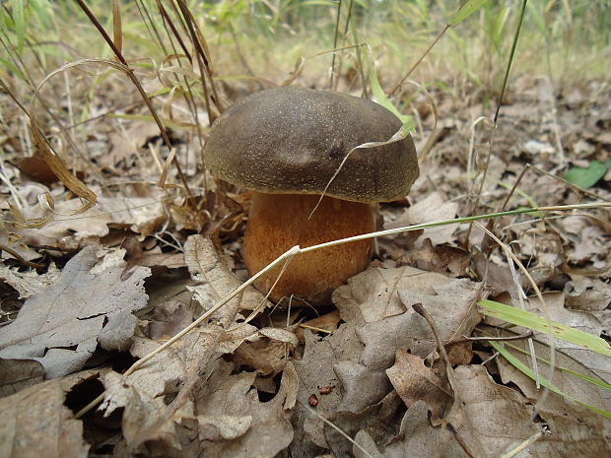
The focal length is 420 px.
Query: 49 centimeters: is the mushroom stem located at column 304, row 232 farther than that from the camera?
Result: No.
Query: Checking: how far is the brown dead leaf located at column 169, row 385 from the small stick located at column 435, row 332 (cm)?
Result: 10.0
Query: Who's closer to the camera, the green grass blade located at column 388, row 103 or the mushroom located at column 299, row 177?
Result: mushroom
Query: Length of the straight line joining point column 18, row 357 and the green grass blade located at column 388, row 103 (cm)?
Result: 20.0
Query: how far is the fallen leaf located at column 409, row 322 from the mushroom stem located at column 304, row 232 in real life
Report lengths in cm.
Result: 6.9
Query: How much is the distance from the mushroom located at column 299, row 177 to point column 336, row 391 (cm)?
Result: 8.5
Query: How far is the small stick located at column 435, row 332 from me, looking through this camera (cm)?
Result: 16.3
